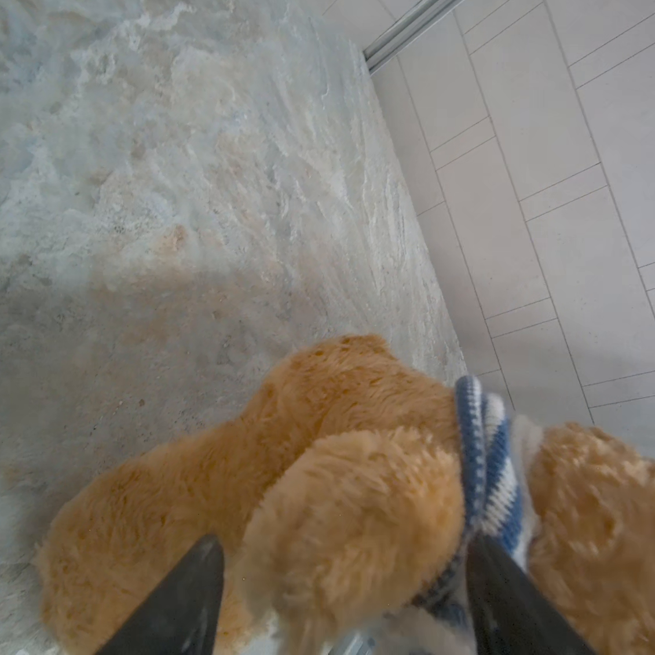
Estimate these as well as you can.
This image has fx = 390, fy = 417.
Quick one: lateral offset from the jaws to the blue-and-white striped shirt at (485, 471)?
Right: 4.3 centimeters
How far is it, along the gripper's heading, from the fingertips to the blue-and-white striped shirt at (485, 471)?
Around 2.4 centimeters
